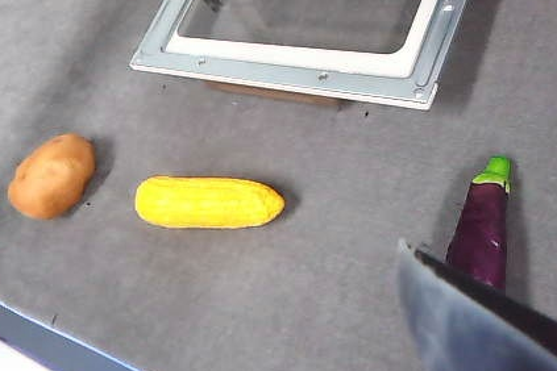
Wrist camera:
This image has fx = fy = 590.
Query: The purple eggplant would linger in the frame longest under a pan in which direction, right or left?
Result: right
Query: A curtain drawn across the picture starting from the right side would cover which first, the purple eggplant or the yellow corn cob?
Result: the purple eggplant
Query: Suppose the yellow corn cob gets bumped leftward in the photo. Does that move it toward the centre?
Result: no
